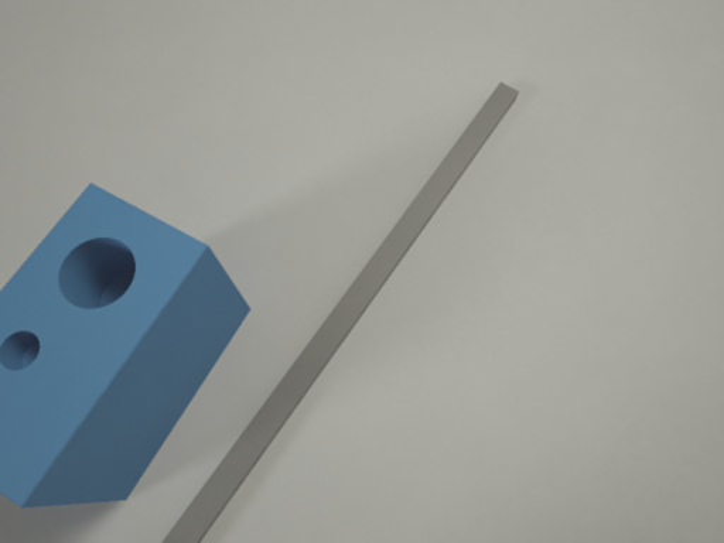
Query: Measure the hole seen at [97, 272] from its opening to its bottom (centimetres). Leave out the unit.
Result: 3
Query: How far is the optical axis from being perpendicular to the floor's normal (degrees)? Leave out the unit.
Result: 69
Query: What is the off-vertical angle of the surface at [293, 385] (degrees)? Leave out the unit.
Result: 90
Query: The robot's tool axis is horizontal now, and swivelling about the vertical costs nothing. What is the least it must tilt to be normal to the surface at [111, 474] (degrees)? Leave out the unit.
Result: 0
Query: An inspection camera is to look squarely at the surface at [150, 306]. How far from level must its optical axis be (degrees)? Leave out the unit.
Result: 90
